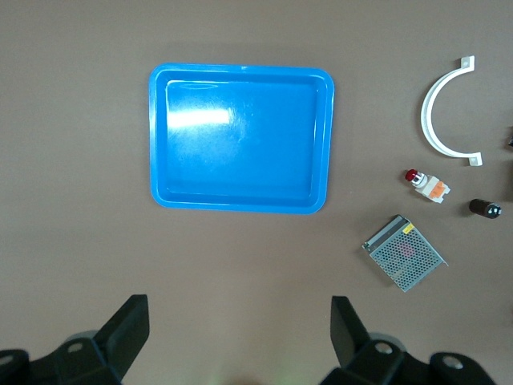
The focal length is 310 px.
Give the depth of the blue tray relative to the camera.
59.8cm.
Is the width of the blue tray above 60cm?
No.
